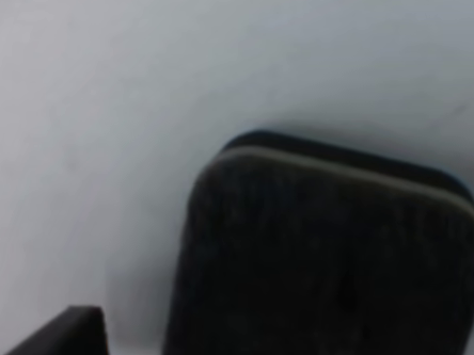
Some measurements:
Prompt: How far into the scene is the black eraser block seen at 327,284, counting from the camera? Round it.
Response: Roughly 11 cm.

